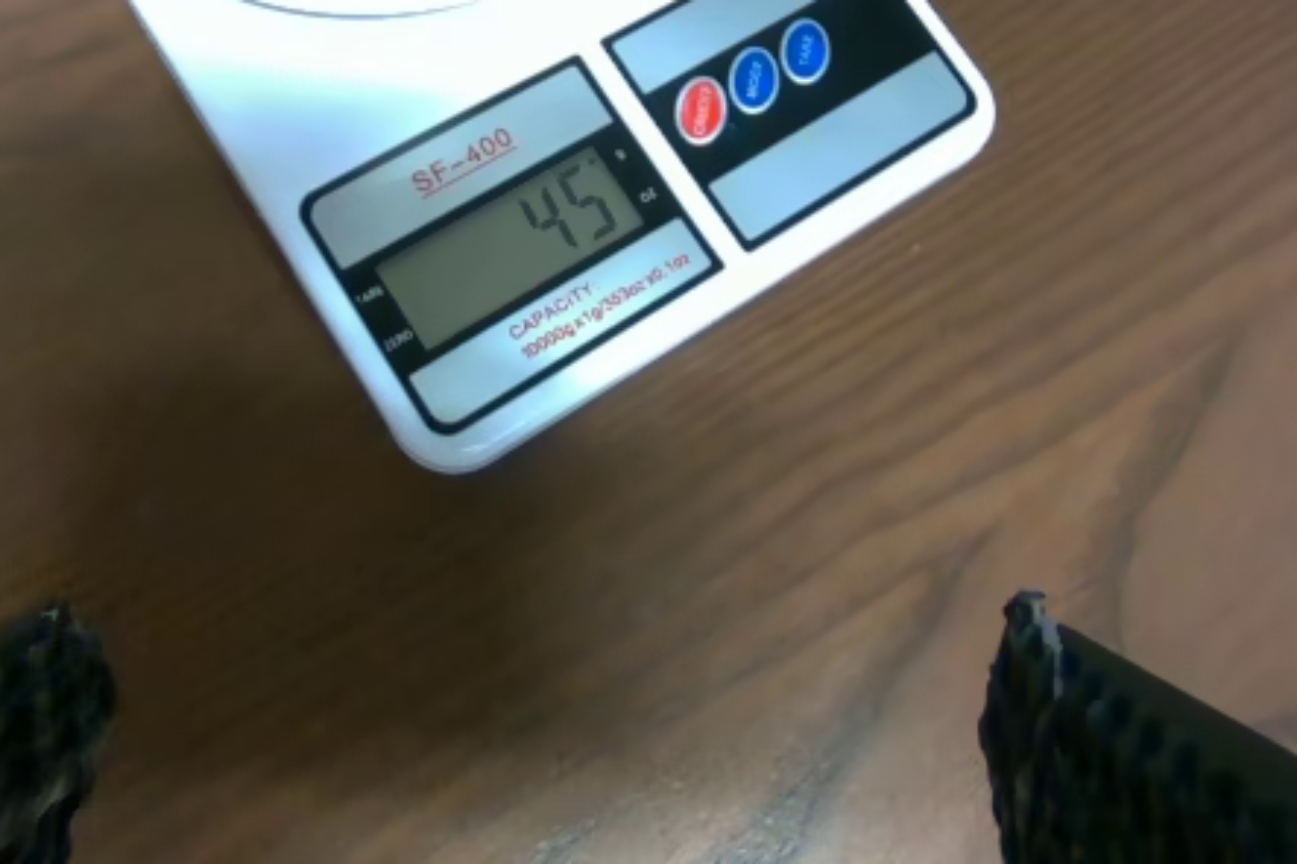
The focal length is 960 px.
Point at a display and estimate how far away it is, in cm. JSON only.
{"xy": [563, 215], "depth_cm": 19.1}
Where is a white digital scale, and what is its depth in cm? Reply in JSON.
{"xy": [569, 103], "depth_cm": 19.7}
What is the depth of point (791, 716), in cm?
17.9
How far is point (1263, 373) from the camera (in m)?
0.207
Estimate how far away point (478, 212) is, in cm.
18.9
